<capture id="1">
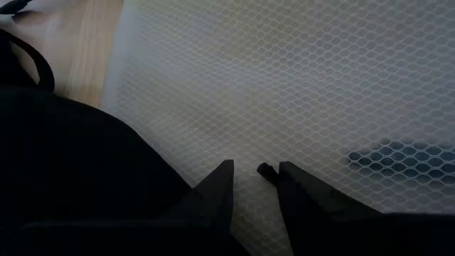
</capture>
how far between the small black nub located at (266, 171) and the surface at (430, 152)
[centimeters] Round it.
around 7 cm
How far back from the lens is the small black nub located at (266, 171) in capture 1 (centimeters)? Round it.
around 11 cm
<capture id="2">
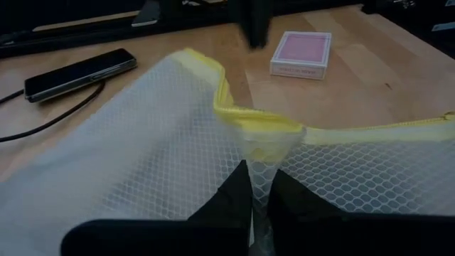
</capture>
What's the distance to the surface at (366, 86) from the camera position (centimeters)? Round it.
around 26 cm
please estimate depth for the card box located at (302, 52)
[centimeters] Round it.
around 29 cm
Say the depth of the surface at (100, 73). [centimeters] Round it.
around 33 cm
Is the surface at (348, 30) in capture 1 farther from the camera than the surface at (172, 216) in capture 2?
no
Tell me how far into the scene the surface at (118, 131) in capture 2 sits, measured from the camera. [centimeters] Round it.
around 21 cm
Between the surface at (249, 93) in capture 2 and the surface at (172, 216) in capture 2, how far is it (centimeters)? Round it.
around 17 cm
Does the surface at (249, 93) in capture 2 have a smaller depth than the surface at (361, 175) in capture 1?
no
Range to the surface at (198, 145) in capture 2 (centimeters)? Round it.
around 18 cm
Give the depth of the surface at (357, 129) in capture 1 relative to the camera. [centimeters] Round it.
around 10 cm
